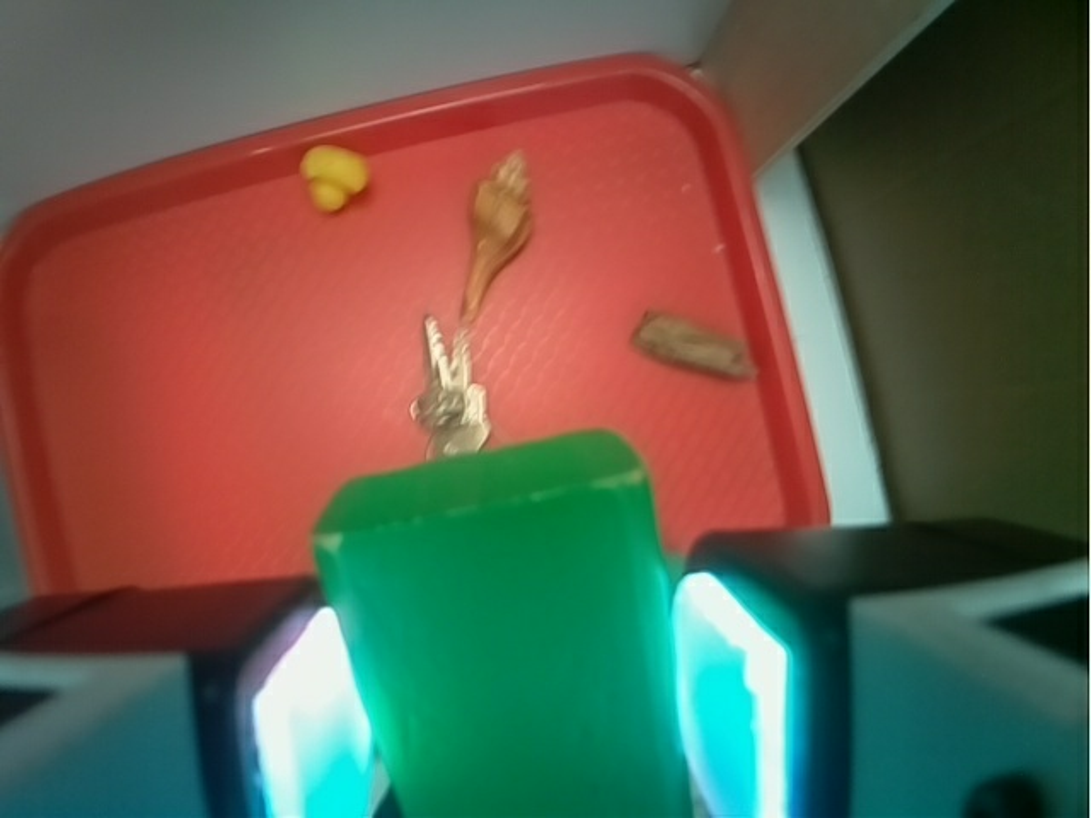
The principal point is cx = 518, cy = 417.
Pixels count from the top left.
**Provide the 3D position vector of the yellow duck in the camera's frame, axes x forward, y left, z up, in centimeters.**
(28.2, 9.4, 12.6)

